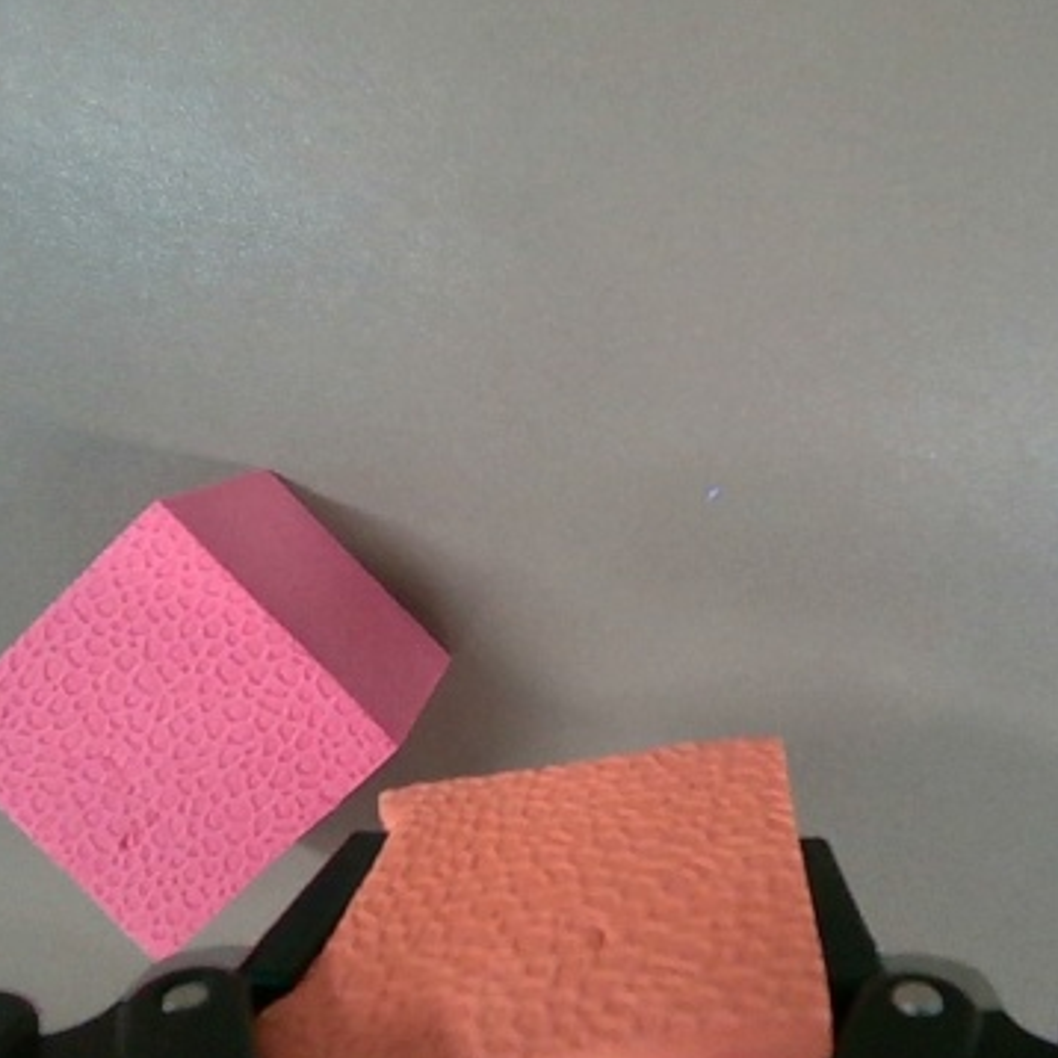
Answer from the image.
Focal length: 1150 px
Question: For which would a laser rangefinder at the camera measure a shorter light flight time: the pink block located at 178,722 or the orange block located at 592,932?
Answer: the orange block

Question: If this photo were mirrored by mistake, on which side of the pink block located at 178,722 would the orange block located at 592,932 appear, left or right?
Answer: left

Question: Drag the pink block located at 178,722 horizontally toward the nearest side edge of the frame. Which of its sides is at the back, left or right?
Answer: right

